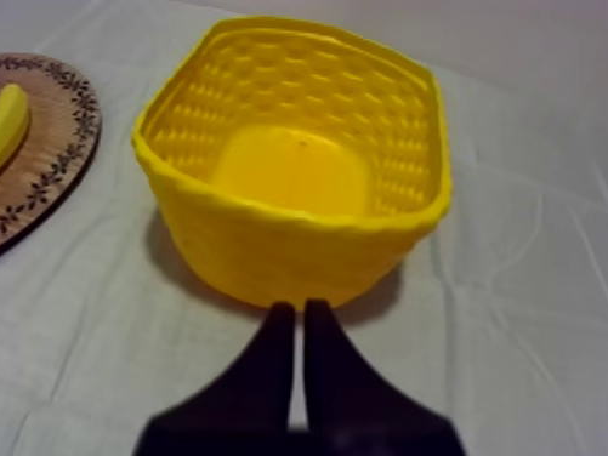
From the point at [198, 96], how far is the point at [419, 204]? (in centimeters)
17.5 centimeters
How much farther away does the point at [38, 70] sit than the point at [198, 96]? (in centimeters)
8.4 centimeters
How far into the scene is the point at [32, 319], counting from the camera? (in centimeters)
26.1 centimeters
depth check: the point at [419, 204] beyond the point at [564, 55]? (yes/no)
no
Estimate how far from the lens the point at [143, 251] is. (in centimeters)
31.4 centimeters
